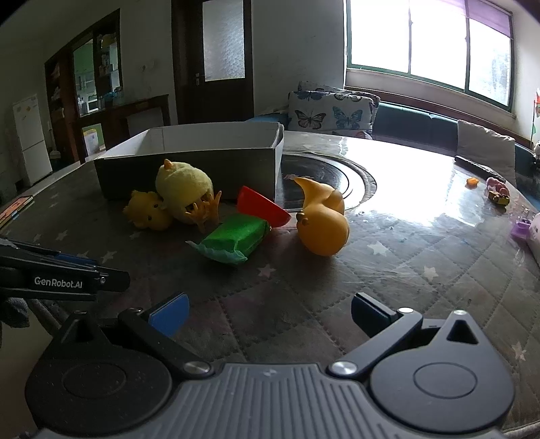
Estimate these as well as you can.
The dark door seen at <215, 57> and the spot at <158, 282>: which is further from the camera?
the dark door seen at <215, 57>

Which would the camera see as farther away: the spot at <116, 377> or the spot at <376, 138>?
the spot at <376, 138>

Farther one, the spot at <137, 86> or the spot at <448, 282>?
the spot at <137, 86>

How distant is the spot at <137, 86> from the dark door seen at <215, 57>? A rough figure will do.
approximately 37 inches

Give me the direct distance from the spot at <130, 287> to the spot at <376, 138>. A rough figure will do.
approximately 77 inches

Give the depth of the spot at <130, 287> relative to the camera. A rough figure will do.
approximately 8 inches

